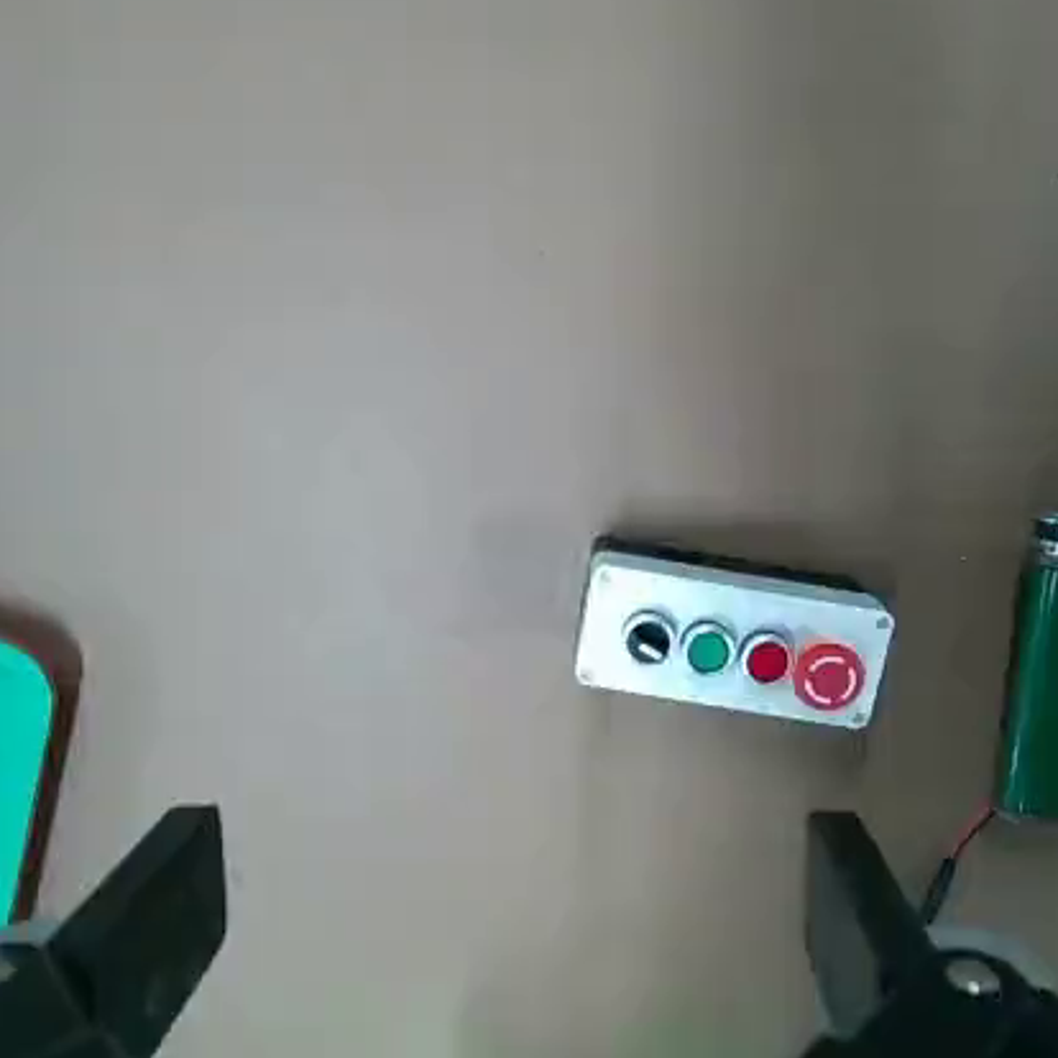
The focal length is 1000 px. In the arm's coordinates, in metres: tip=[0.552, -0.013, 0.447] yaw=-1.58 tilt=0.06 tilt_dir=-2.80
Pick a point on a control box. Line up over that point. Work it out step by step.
Control box: at (737, 652)
Where the gripper would land: (557, 451)
Gap right in the image ≈ 0.100 m
Gap up in the image ≈ -0.105 m
Image right, in the arm's axes = (cos(yaw), sin(yaw)) = (cos(-1.58), sin(-1.58)) = (-0.009, -1.000)
Image up, in the arm's axes = (-sin(yaw), cos(yaw)) = (1.000, -0.009)
Move = gap right × image right + gap up × image up = 0.100 × (-0.009, -1.000) + (-0.105) × (1.000, -0.009) = (-0.106, -0.099) m
Goal = tip + move = (0.552, -0.013) + (-0.106, -0.099) = (0.446, -0.112) m
Length of the move = √((-0.106)² + (-0.099)²) = 0.145 m
Lined up already (within 0.02 m)? 0.145 ≥ 0.02, so no
